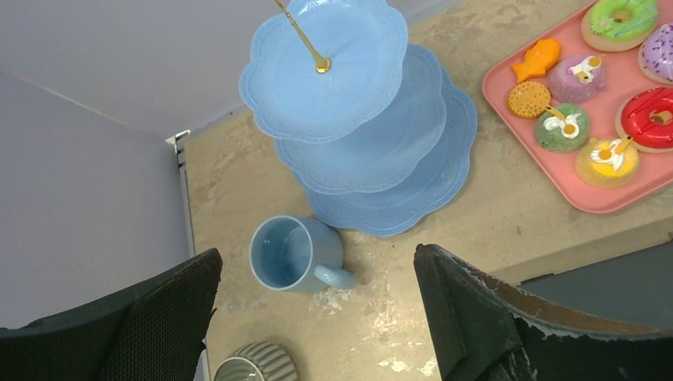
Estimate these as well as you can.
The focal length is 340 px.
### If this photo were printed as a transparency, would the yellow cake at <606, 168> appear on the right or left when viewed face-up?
Right

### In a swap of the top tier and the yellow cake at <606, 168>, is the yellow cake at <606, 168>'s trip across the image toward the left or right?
Left

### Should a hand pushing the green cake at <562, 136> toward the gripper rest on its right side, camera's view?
Yes

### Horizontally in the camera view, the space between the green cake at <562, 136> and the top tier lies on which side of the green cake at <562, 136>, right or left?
Left

